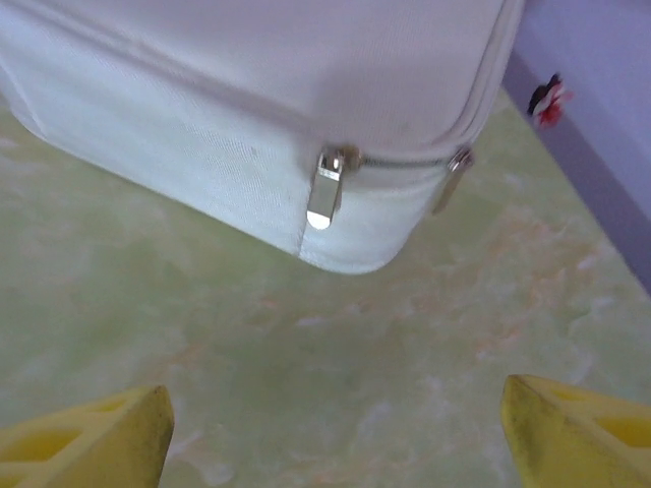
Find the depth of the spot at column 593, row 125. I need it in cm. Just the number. 31.5
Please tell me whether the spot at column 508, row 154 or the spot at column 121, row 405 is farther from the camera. spot at column 508, row 154
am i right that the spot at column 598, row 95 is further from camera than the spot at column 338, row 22 yes
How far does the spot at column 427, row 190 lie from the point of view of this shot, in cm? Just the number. 16.0
